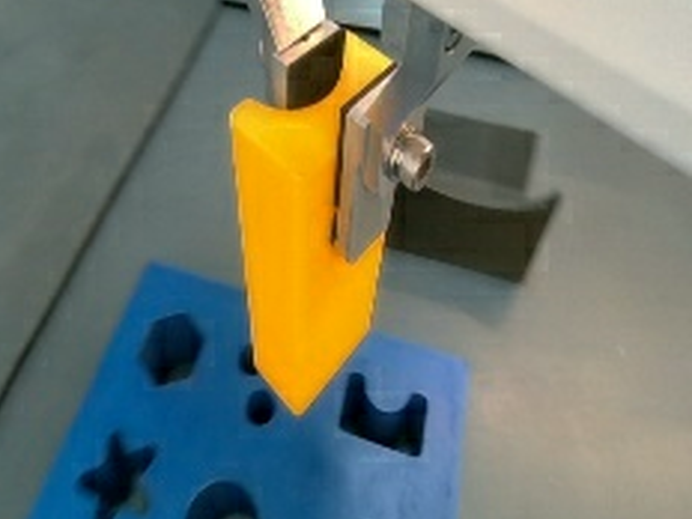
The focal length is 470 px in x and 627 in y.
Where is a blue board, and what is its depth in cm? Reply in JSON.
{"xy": [347, 505], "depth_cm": 26.1}
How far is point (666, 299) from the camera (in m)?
0.376
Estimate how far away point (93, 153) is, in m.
0.411
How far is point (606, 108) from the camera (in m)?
0.063
